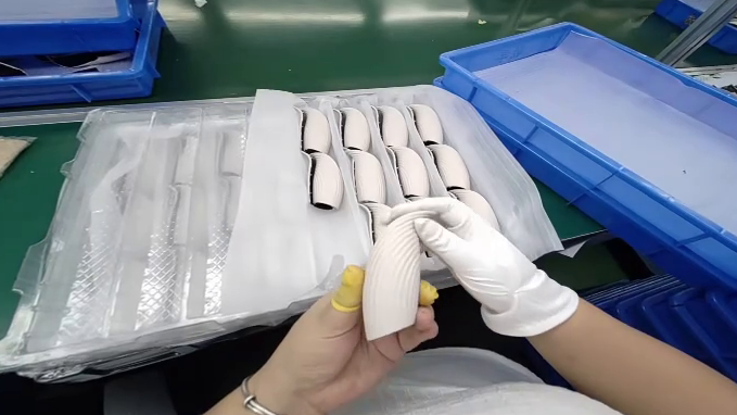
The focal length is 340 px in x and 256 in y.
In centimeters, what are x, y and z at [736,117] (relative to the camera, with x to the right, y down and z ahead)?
(62.1, -19.4, 45.8)

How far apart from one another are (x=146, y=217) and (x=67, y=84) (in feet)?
1.147

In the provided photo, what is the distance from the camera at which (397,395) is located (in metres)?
0.337

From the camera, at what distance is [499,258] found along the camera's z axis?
247 millimetres

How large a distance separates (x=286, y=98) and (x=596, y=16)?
1404mm

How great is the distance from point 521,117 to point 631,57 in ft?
1.193

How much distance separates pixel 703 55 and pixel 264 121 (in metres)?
1.343

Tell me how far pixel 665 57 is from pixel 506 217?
0.700m

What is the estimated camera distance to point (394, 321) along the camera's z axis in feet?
0.743

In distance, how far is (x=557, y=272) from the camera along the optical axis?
4.121 ft

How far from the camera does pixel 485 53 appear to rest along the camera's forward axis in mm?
515

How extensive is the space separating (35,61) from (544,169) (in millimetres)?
911

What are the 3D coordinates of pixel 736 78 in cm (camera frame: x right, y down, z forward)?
(94.2, -42.8, 67.0)

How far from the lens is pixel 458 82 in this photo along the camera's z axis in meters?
0.481

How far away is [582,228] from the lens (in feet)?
1.595

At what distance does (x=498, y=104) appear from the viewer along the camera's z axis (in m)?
0.437

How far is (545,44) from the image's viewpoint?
1.872 ft

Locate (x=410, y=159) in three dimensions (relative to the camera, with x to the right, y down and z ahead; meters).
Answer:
(0.058, -0.087, 0.445)
